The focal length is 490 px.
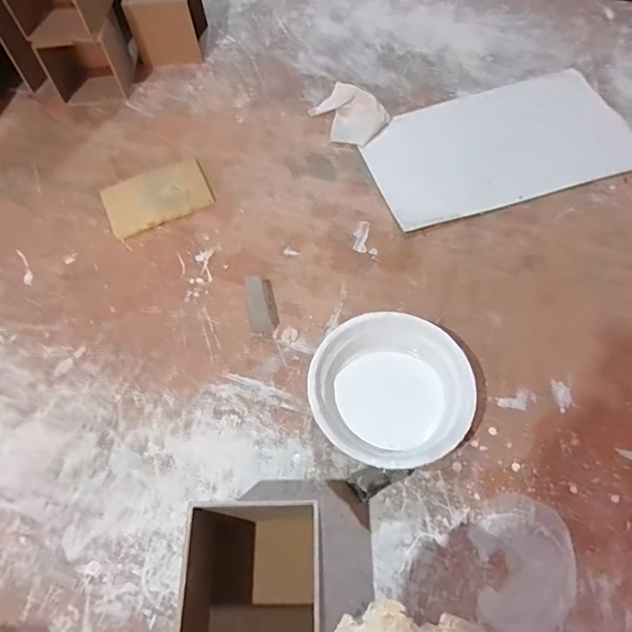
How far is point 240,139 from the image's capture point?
0.799 metres

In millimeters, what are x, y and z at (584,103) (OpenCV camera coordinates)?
(436, -344, 800)

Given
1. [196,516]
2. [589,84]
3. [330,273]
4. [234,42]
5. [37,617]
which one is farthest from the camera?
[234,42]

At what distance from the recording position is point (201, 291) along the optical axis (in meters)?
0.652

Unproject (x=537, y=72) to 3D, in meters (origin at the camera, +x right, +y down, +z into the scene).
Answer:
(0.376, -0.414, 0.839)

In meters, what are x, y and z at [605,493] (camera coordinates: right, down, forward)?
(0.303, 0.186, 0.517)

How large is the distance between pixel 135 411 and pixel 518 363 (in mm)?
456

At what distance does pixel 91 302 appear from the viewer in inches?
25.93

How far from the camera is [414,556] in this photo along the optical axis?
0.492 meters

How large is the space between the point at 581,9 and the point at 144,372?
99.1 cm

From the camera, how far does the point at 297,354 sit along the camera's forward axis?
1.992 feet

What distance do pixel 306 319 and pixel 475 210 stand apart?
0.297m

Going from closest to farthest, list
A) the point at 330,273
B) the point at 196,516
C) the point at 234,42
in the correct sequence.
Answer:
the point at 196,516
the point at 330,273
the point at 234,42

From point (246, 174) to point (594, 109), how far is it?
56.7 cm

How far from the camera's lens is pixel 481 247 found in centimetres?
67.4

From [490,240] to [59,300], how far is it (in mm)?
590

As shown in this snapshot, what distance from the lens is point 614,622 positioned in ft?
1.509

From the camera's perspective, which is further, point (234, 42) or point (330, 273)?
point (234, 42)

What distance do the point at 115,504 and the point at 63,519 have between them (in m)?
0.054

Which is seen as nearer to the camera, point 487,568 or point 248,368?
point 487,568

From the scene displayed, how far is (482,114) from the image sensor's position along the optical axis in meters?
0.800

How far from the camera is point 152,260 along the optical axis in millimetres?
682

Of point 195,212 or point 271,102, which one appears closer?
point 195,212
